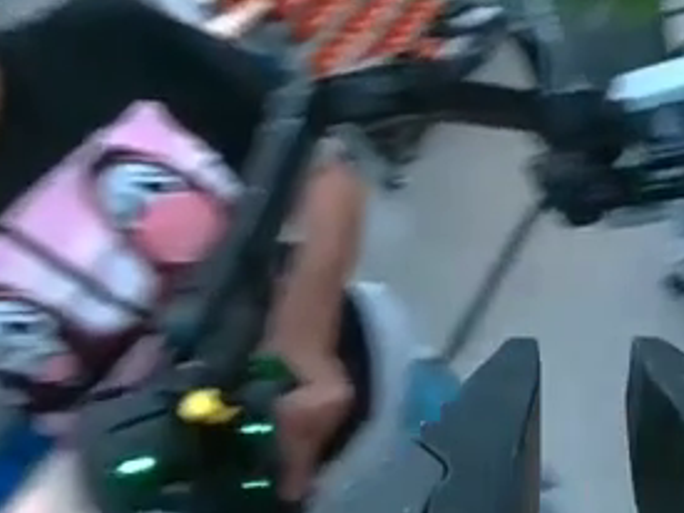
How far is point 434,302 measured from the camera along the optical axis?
8.323 ft

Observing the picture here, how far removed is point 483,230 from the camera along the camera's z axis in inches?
105.57

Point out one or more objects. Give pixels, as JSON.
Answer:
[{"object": "person", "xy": [31, 257]}]

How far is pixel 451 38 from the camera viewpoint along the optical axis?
3.81 metres

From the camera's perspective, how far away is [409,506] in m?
0.06

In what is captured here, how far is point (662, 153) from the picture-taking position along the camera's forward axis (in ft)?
2.95

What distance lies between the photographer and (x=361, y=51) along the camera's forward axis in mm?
3702
